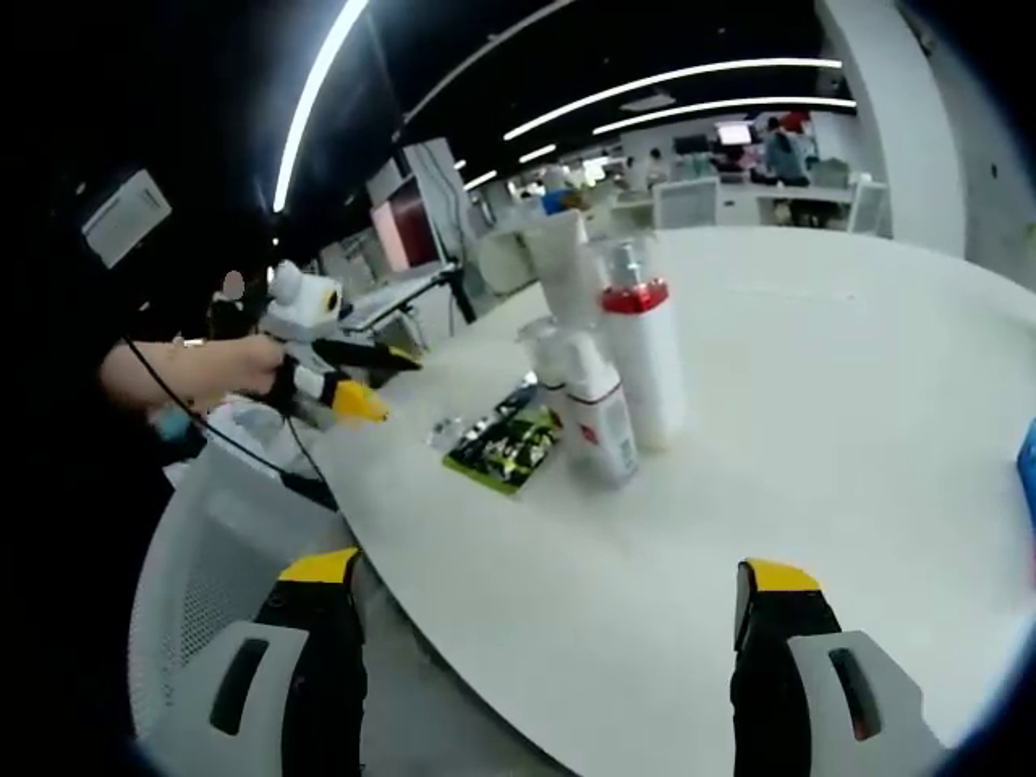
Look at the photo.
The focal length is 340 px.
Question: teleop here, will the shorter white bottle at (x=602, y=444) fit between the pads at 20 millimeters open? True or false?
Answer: False.

